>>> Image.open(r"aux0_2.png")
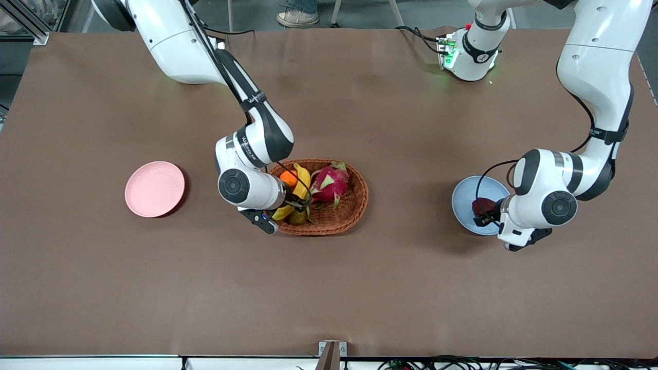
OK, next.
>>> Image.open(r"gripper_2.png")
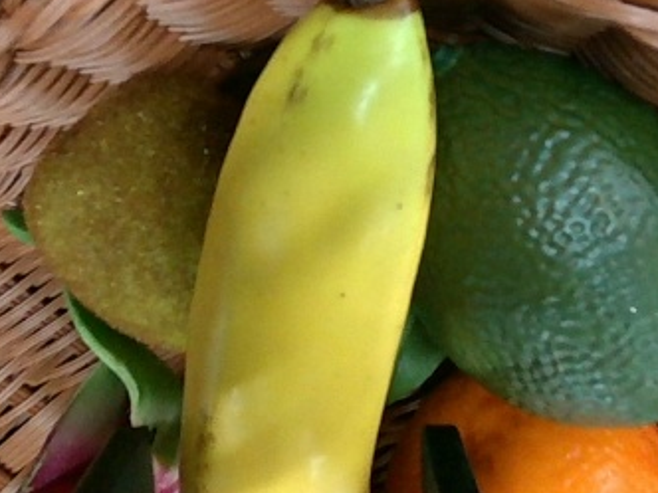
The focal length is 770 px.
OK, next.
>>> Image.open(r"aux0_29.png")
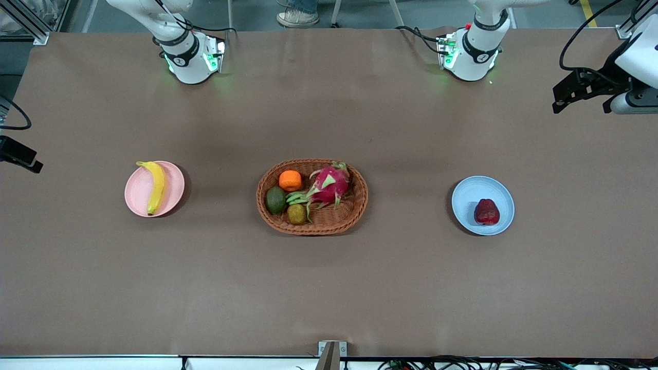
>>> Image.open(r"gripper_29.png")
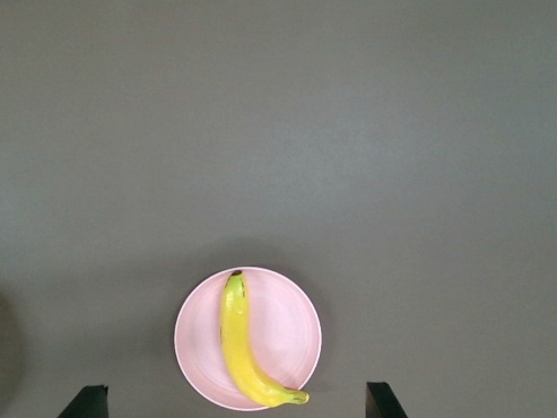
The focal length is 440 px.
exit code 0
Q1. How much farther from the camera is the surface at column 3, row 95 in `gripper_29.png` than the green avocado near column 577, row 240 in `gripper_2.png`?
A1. 451 millimetres

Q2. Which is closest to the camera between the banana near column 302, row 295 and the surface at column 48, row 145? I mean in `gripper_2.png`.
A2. The banana near column 302, row 295

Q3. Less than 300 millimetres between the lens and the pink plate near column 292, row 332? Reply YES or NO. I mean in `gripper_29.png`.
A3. NO

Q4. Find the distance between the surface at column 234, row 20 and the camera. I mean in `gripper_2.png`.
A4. 153 millimetres

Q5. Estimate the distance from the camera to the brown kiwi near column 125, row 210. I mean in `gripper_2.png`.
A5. 151 millimetres

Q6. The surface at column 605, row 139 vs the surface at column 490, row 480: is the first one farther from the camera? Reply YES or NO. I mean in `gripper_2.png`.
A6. NO

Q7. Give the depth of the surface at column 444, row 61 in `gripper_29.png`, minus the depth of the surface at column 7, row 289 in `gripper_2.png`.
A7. 384 millimetres

